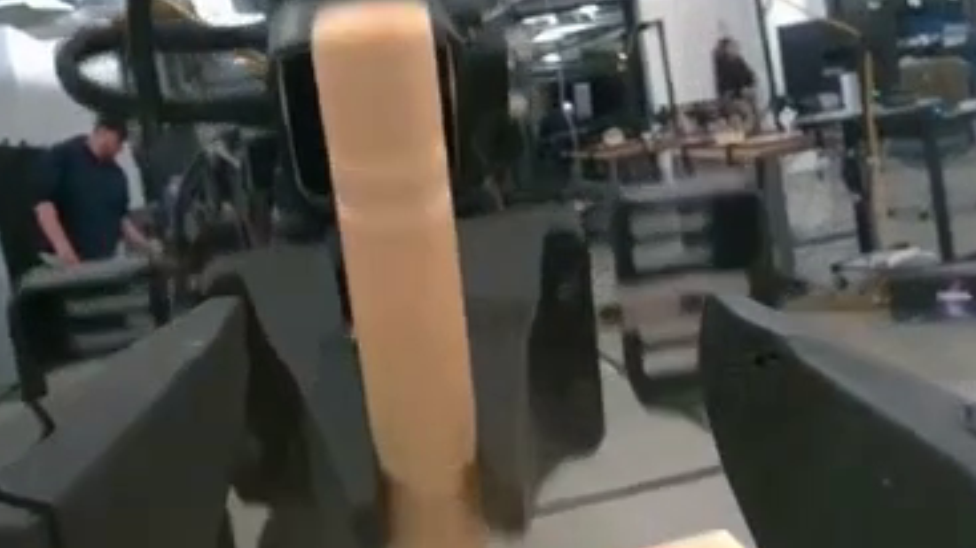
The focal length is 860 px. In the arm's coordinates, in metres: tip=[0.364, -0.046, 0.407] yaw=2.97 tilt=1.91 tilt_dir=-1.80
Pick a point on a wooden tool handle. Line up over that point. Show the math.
Wooden tool handle: at (370, 43)
Spot straight below the gripper: (479, 329)
Error right in the picture ≈ -0.008 m
Error up in the picture ≈ 0.002 m
Picture right, in the arm's axes = (cos(yaw), sin(yaw)) = (cos(2.97), sin(2.97)) = (-0.985, 0.171)
Picture up, in the arm's axes = (-sin(yaw), cos(yaw)) = (-0.171, -0.985)
Move = error right × picture right + error up × picture up = -0.008 × (-0.985, 0.171) + 0.002 × (-0.171, -0.985) = (0.008, -0.003) m
Target = tip + move = (0.364, -0.046) + (0.008, -0.003) = (0.372, -0.049) m
Distance to move = √(0.008² + (-0.003)²) = 0.009 m
Lined up to begin with (within 0.02 m)? 0.009 < 0.02, so yes
